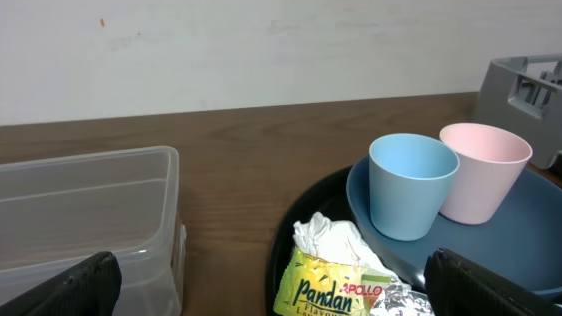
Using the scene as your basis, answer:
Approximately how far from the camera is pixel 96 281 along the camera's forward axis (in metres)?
0.082

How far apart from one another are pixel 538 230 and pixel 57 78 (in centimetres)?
70.0

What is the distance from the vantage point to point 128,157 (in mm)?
290

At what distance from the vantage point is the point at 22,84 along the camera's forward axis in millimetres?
540

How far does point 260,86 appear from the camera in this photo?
59.8cm

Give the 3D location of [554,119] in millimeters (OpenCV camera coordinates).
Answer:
(335, -47, 401)

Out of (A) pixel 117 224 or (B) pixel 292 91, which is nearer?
(A) pixel 117 224

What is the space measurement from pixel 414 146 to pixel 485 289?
264 mm

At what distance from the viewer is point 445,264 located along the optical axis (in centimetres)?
8.7

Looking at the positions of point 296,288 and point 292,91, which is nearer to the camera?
point 296,288

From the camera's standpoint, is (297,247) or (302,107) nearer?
(297,247)

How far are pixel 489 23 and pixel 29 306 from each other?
28.67 inches

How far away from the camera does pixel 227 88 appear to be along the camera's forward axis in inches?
23.29

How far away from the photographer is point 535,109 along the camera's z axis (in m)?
0.432

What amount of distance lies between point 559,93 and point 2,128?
0.856 meters

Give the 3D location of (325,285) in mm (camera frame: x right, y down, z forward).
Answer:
(33, 96, 246)

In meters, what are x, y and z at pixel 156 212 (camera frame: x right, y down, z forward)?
(-0.126, 0.055, 0.327)

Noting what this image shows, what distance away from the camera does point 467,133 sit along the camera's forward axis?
0.330m

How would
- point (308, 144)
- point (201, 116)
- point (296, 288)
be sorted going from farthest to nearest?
1. point (201, 116)
2. point (308, 144)
3. point (296, 288)

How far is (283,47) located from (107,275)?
0.530 metres

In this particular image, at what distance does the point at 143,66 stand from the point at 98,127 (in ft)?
0.442

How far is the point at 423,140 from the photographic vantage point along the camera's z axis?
0.314 m

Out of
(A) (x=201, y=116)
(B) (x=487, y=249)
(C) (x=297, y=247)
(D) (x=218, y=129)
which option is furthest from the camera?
(A) (x=201, y=116)
